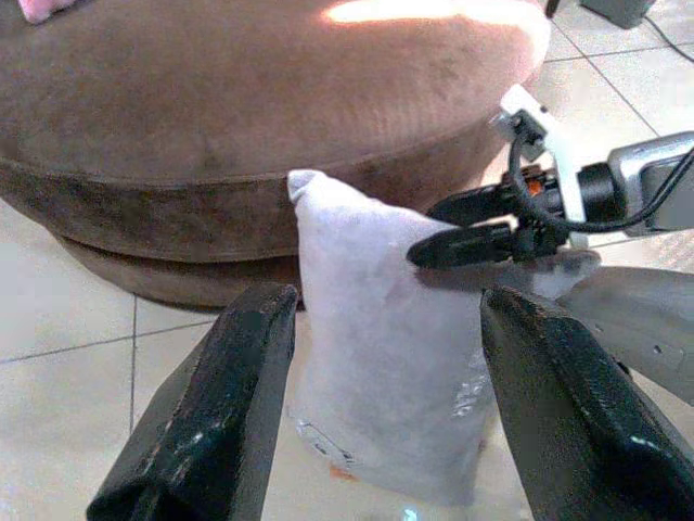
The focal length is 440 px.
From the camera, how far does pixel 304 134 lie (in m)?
0.410

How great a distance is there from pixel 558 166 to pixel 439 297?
0.139m

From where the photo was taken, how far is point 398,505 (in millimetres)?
566

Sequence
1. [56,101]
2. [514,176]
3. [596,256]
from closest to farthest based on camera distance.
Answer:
[514,176] → [596,256] → [56,101]

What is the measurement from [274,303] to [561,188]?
0.793 feet

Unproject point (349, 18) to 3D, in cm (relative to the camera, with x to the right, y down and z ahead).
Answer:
(-0.3, -25.3, 45.8)

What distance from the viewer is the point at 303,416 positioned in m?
0.528

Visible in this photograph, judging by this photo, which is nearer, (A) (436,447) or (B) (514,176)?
(B) (514,176)

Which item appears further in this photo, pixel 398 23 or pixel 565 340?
pixel 398 23

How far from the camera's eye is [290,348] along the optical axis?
9.9 centimetres

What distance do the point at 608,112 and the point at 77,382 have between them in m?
1.163

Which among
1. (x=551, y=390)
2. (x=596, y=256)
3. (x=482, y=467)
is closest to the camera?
(x=551, y=390)

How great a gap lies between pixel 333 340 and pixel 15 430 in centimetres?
51.2

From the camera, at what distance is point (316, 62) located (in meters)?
0.427

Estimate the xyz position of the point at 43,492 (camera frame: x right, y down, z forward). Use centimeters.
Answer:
(-40.0, 30.0, 56.6)

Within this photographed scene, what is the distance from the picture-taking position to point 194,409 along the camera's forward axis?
0.199 ft

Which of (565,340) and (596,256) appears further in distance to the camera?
(596,256)

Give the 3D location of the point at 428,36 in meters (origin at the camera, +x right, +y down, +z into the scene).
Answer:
(0.081, -0.238, 0.466)

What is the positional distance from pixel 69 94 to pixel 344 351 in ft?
1.145

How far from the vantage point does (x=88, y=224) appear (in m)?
0.469

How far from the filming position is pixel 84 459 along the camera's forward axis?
1.925ft

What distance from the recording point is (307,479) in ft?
1.902

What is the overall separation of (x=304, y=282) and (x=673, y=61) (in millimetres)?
1169
